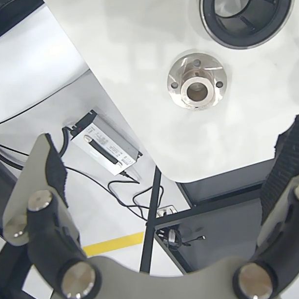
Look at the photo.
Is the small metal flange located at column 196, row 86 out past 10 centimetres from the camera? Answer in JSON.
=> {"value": true}
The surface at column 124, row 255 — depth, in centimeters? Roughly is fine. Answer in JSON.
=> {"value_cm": 155}
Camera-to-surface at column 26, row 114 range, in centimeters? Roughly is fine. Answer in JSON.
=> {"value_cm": 97}
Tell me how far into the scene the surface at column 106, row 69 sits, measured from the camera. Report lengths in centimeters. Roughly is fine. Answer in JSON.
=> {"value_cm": 22}
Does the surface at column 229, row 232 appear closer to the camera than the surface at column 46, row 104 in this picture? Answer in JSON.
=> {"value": true}
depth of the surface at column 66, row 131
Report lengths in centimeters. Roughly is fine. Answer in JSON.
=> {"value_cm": 98}
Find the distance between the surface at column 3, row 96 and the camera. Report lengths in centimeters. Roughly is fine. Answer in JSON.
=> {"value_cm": 54}
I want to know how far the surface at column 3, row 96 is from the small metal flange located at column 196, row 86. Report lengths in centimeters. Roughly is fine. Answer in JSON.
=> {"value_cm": 51}
